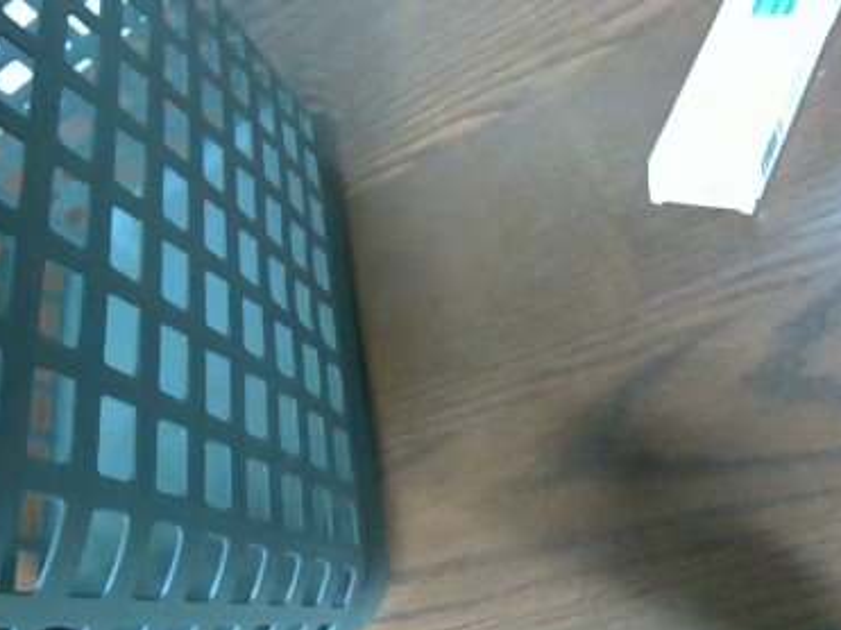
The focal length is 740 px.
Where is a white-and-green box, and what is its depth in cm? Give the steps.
Location: (744, 103)
Endpoints: (688, 76), (793, 120)
Size in the image = sqrt((793 - 688)^2 + (120 - 76)^2) = 114 px
Physical size ≈ 5.3 cm
Distance from the camera = focal length * physical size / size in the image = 740 * 5.3 / 114 = 34.4 cm
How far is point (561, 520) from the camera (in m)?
0.337
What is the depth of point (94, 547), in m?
0.202
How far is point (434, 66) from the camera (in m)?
0.465
